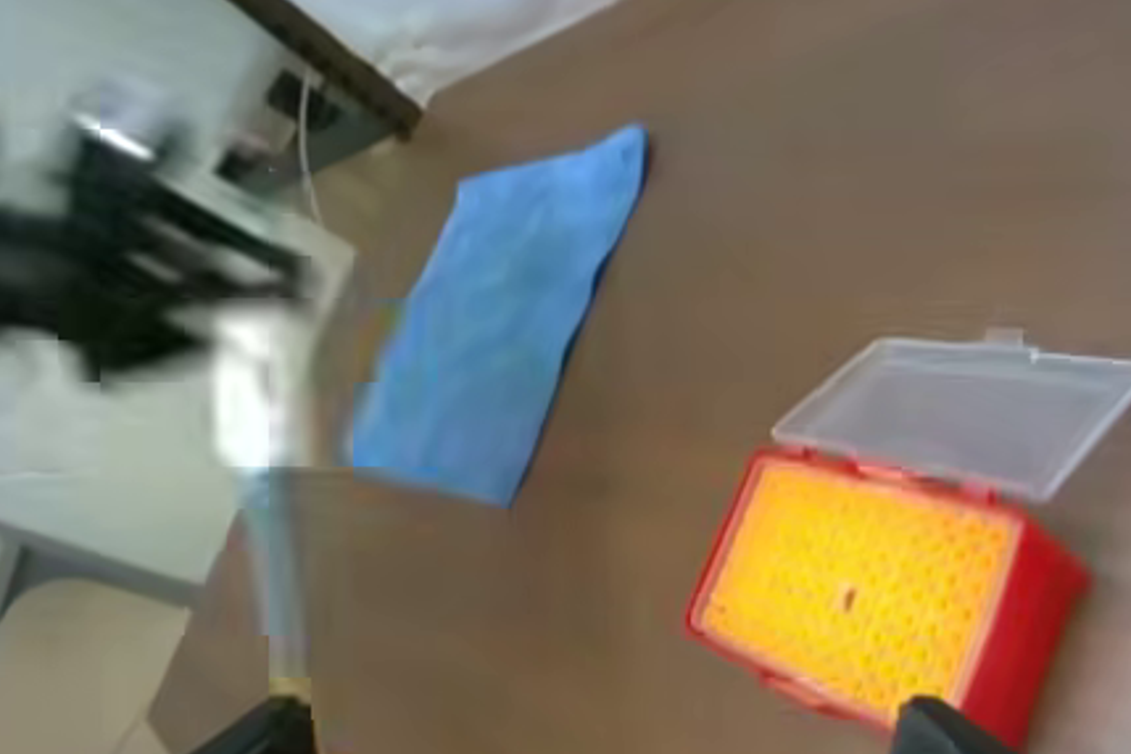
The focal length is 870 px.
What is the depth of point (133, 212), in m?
0.372
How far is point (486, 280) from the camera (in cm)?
73.7
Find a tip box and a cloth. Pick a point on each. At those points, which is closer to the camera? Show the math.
Tip box: at (884, 581), depth ≈ 30.3 cm
Cloth: at (504, 307), depth ≈ 69.6 cm
Compare the depths: 30.3 < 69.6
Closer to the camera: tip box
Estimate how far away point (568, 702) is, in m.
0.474
